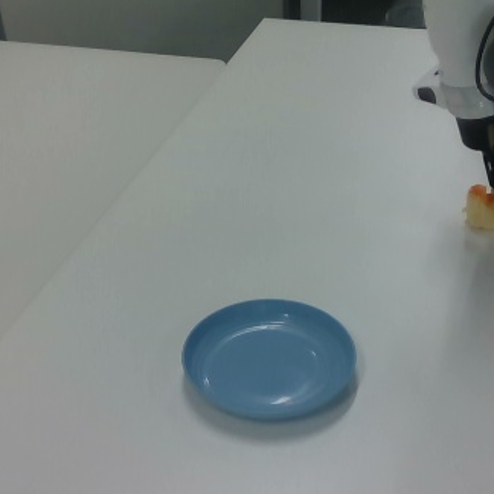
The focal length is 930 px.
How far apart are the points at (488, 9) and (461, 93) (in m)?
0.11
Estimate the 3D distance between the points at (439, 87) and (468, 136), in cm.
7.3
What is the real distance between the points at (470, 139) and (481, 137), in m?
0.02
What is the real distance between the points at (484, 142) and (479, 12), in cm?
17.7
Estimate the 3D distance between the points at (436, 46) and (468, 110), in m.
0.09
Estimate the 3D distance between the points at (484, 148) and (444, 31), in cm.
17.3
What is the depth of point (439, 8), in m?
1.03
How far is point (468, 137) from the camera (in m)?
1.15
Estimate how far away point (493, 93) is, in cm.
108.9
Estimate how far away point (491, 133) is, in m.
1.13
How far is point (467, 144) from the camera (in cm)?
116.5
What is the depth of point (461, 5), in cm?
102.1
